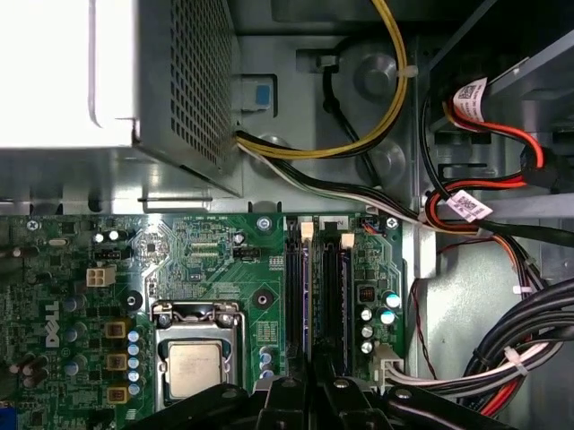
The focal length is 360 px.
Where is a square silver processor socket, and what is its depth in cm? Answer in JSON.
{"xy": [194, 362], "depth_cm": 19.6}
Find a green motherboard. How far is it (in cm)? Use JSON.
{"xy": [118, 305], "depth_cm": 20.2}
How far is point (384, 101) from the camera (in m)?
0.213
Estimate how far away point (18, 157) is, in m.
0.070
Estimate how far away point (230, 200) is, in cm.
21.0
